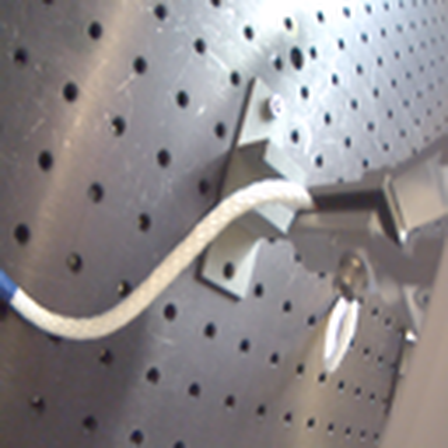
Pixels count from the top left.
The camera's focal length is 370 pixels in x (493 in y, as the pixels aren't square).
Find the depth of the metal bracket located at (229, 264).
approx. 7.7 in
